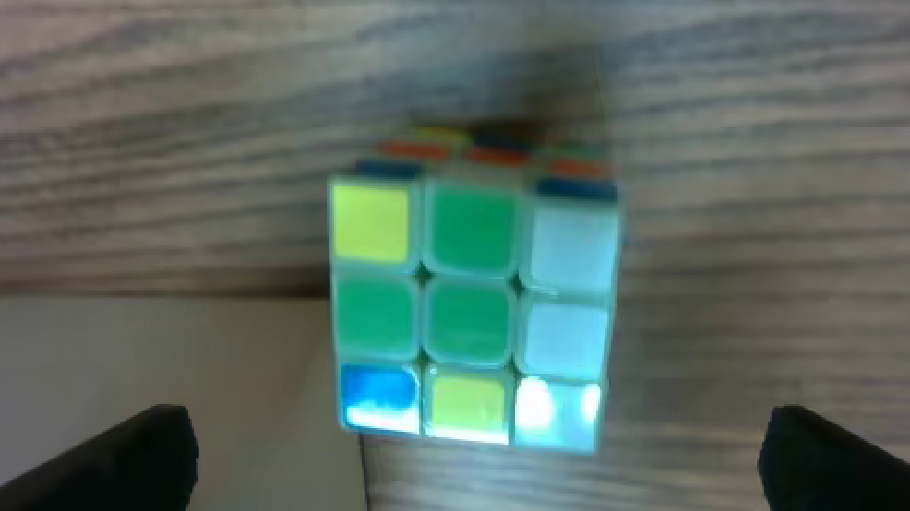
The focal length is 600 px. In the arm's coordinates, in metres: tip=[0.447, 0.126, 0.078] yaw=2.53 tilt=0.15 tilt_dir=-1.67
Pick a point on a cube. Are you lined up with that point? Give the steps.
Cube: pixel (558, 406)
Where the gripper would land: (479, 354)
Error right in the image ~ 0.016 m
Error up in the image ~ -0.011 m
Image right, in the arm's axes = (cos(yaw), sin(yaw)) = (cos(2.53), sin(2.53)) = (-0.819, 0.574)
Image up, in the arm's axes = (-sin(yaw), cos(yaw)) = (-0.574, -0.819)
Move = error right * image right + error up * image up = 0.016 * (-0.819, 0.574) + (-0.011) * (-0.574, -0.819) = (-0.007, 0.018) m
New position = tip + move = (0.447, 0.126) + (-0.007, 0.018) = (0.440, 0.144) m
Length of the move = sqrt((-0.007)**2 + 0.018**2) = 0.019 m
Lined up (within 0.02 m)? 0.019 < 0.02, so yes
